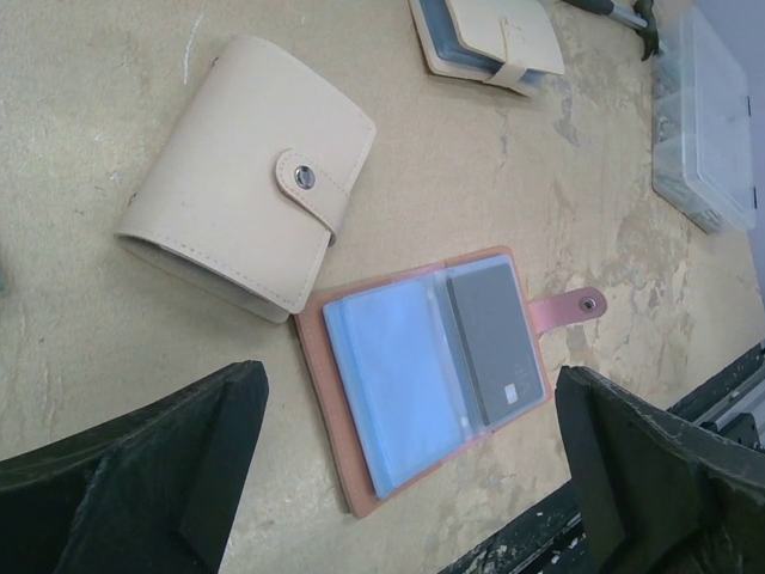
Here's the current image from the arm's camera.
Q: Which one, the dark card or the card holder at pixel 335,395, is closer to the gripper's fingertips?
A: card holder
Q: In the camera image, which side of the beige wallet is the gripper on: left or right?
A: right
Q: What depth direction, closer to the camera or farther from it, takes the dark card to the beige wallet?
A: closer
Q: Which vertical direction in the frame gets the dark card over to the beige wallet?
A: up
